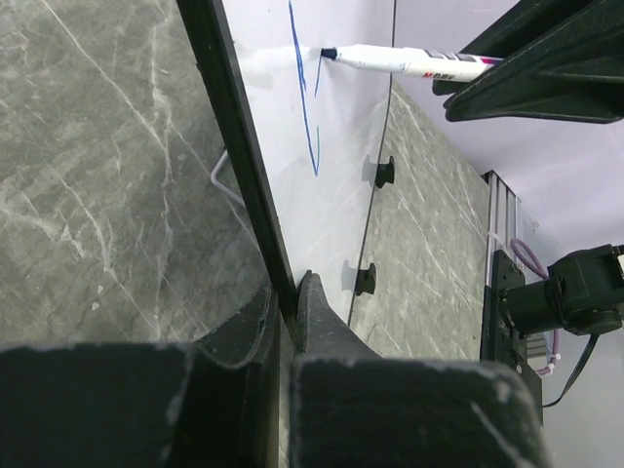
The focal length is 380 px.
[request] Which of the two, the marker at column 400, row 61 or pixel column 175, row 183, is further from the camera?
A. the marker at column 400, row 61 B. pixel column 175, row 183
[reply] B
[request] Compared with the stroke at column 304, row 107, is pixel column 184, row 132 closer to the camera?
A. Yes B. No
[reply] B
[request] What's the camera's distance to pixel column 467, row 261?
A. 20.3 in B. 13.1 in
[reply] A
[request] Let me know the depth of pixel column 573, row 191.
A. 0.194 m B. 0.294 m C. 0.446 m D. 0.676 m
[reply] D
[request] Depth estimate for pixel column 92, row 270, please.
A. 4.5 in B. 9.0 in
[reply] B
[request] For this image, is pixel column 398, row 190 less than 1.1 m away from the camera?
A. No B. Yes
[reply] B
